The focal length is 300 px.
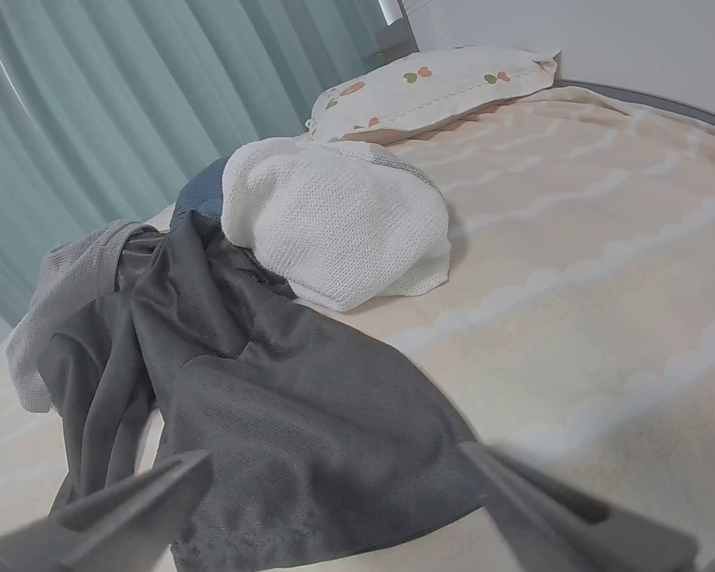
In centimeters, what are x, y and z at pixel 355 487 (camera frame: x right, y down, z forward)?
(0.1, 7.5, 9.9)

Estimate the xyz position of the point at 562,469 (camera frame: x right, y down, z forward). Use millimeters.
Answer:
(76, 65, 88)

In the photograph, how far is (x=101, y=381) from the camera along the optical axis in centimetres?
16.1

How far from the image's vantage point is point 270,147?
17.8 cm

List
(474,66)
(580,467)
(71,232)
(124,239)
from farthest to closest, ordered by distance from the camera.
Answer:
(71,232)
(474,66)
(124,239)
(580,467)

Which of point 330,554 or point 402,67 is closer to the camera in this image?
point 330,554

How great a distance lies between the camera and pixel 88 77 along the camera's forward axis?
2.926ft

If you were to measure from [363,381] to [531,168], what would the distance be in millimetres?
261

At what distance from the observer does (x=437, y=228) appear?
0.18 metres

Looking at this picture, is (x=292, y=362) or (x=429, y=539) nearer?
(x=429, y=539)

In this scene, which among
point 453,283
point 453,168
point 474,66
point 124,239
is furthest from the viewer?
point 474,66

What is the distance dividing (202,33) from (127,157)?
2.216 ft

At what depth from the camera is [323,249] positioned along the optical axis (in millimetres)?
177

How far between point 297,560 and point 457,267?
0.585 ft

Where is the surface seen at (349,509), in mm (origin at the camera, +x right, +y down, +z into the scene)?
(-1, 81, 94)

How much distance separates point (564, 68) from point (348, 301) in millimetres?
509

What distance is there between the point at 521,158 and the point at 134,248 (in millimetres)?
401

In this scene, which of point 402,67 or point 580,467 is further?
point 402,67

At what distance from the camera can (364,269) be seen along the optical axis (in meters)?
0.18

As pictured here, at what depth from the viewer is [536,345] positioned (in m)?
0.13

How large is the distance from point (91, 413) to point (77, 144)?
5.575ft

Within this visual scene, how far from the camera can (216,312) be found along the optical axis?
0.18m

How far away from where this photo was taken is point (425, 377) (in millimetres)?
136
